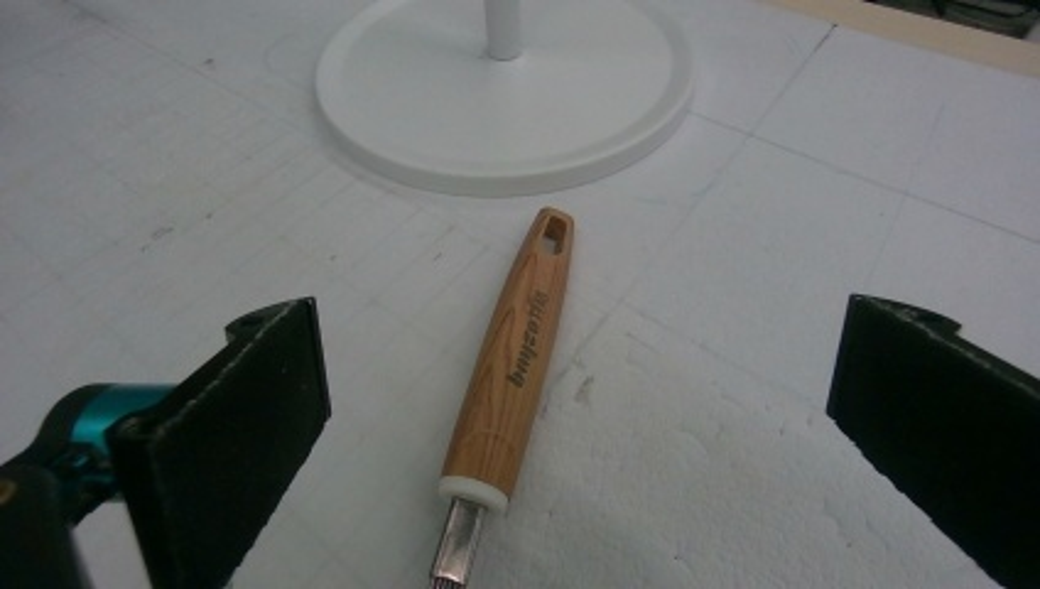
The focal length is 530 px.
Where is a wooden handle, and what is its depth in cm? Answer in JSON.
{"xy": [511, 369], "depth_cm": 16.5}
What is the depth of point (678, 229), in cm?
22.6
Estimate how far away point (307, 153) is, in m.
0.26
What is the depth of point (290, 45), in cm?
32.6
